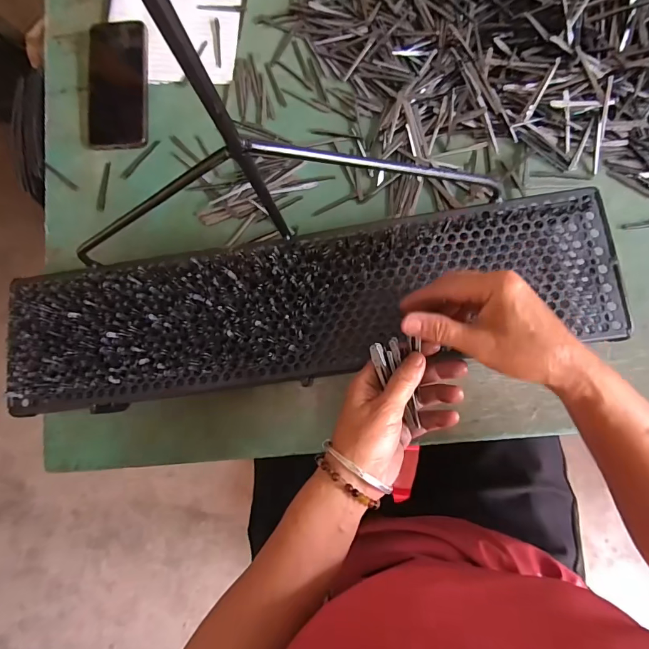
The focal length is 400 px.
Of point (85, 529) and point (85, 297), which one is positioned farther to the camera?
point (85, 529)

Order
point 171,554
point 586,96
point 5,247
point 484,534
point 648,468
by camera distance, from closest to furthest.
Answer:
1. point 648,468
2. point 484,534
3. point 586,96
4. point 171,554
5. point 5,247

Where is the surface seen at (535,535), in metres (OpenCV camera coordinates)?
(0.217, 0.218, 0.407)

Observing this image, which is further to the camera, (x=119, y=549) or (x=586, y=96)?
(x=119, y=549)

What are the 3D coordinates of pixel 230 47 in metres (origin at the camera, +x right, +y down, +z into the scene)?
(-0.121, -0.359, 0.513)

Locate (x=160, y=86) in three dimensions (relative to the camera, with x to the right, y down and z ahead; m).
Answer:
(-0.213, -0.310, 0.513)

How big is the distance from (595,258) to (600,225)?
1.24 inches

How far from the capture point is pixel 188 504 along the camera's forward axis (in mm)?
1078

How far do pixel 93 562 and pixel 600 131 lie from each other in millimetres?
1449

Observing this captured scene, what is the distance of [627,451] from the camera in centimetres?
27.0

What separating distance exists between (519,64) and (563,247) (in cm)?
22.6

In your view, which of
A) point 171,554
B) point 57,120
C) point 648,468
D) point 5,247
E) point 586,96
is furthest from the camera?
point 5,247

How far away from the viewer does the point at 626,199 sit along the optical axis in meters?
0.432

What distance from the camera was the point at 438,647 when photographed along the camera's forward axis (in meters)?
0.222

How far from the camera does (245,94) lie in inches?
19.74

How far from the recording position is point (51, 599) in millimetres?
1094

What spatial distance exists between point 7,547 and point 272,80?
4.764 feet

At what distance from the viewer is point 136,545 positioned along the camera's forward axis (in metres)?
1.105

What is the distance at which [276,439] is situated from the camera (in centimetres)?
43.8

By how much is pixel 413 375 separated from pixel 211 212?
319mm

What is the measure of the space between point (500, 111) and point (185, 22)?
0.412 meters

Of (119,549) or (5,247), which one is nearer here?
(119,549)

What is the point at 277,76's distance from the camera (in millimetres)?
499
